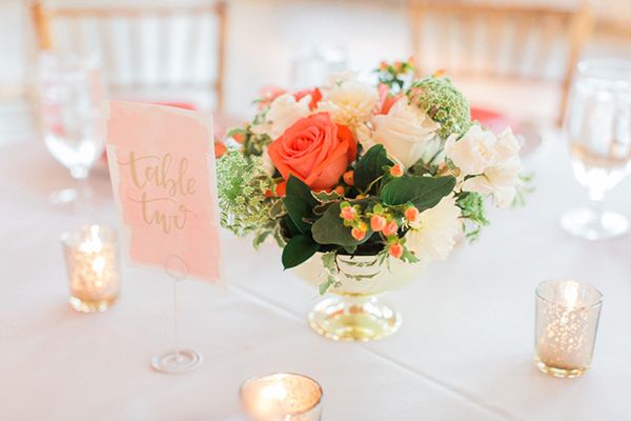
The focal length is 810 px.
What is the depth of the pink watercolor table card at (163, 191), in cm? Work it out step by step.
Endpoints: (158, 104), (168, 271)
Real size ≈ 17.3 cm
Size in the image = √((168 − 158)² + (271 − 104)²) = 167 px
Distance = focal length × real size ÷ size in the image = 810 × 17.3 ÷ 167 = 83.9 cm
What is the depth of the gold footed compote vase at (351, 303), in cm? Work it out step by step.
Endpoints: (296, 269), (421, 269)
Real size ≈ 14.8 cm
Size in the image = 421 − 296 = 125 px
Distance = focal length × real size ÷ size in the image = 810 × 14.8 ÷ 125 = 95.9 cm
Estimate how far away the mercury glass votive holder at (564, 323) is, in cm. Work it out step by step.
Endpoints: (568, 279), (568, 377)
Real size ≈ 10.6 cm
Size in the image = 377 − 279 = 98 px
Distance = focal length × real size ÷ size in the image = 810 × 10.6 ÷ 98 = 87.6 cm
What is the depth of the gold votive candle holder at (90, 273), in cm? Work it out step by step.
Endpoints: (87, 225), (98, 311)
Real size ≈ 10.9 cm
Size in the image = √((98 − 87)² + (311 − 225)²) = 87 px
Distance = focal length × real size ÷ size in the image = 810 × 10.9 ÷ 87 = 101.5 cm
